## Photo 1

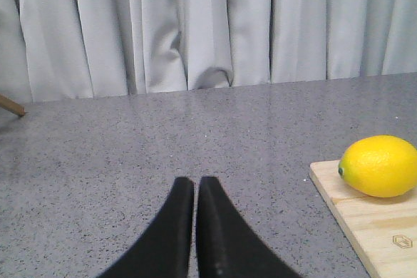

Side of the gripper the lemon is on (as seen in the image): right
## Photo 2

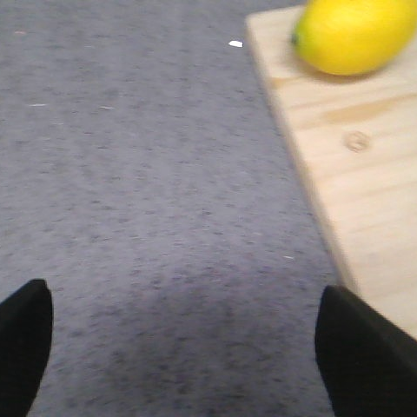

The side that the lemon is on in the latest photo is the right.
